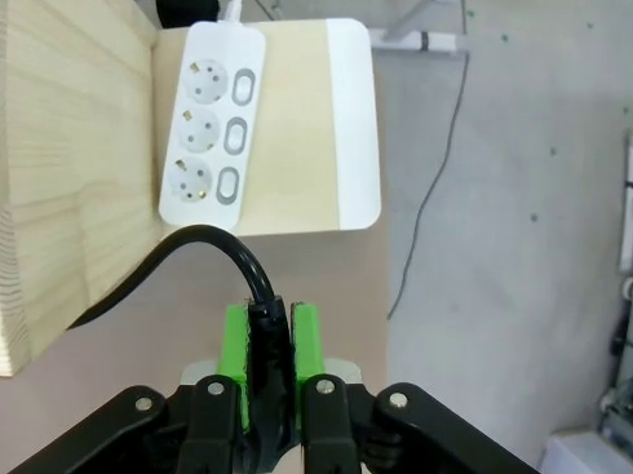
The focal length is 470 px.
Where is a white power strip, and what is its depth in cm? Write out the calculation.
Location: (224, 58)
Edges: (173, 118), (252, 131)
Apparent span = sqrt((252 - 173)^2 + (131 - 118)^2) = 80 px
True span: about 6.7 cm
Depth = focal length * true span / apparent span = 470 * 6.7 / 80 = 39.4 cm
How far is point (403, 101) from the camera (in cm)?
137.4
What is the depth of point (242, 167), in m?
0.389
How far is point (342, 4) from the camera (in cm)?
133.7
